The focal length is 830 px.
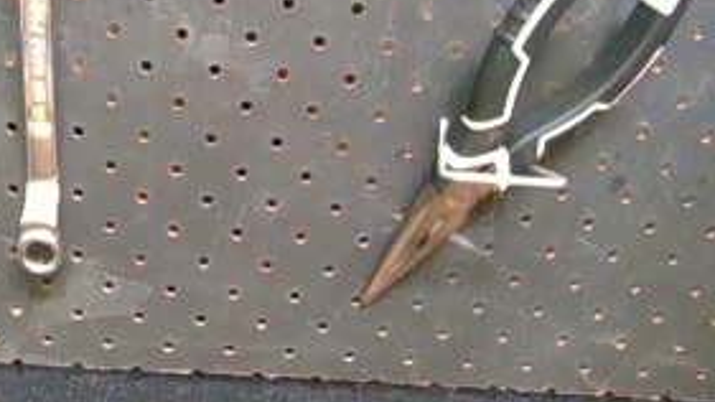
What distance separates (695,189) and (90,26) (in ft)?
0.813

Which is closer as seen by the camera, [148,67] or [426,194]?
[148,67]

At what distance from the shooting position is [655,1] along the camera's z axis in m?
0.310

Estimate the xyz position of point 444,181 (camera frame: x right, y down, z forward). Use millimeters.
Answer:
(31, -7, 326)

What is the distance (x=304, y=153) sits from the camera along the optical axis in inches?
12.89

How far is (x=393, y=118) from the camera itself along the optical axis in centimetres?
32.9

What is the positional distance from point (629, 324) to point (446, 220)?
0.330 ft

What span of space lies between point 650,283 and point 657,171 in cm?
4.9

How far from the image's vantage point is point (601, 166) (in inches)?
13.76

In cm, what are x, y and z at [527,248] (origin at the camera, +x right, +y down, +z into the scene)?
(6.8, 2.0, 35.6)

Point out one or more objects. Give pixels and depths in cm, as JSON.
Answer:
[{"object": "wrench", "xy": [31, 39], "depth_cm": 28.9}]

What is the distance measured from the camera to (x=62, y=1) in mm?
296

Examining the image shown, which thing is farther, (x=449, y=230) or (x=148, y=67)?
(x=449, y=230)

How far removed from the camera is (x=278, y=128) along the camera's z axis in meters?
0.323

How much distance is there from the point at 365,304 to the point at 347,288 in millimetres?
11

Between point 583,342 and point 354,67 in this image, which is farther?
point 583,342

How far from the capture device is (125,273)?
33.0 centimetres

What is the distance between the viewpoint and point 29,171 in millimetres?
309
